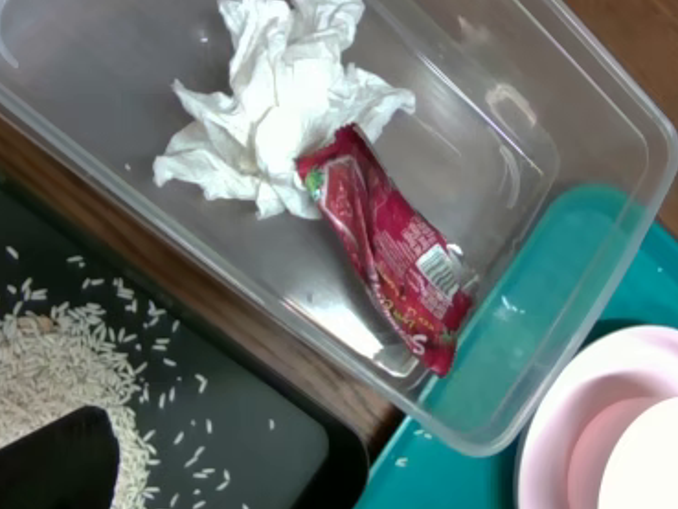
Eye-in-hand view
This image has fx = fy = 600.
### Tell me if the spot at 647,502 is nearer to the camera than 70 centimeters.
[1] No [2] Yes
2

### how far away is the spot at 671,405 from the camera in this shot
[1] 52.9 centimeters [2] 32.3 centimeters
2

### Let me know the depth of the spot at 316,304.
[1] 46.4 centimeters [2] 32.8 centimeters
2

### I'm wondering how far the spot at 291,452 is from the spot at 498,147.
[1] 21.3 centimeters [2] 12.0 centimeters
1

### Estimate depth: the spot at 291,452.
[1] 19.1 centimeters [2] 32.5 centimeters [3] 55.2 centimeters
2

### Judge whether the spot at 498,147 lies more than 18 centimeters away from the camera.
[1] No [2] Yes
2

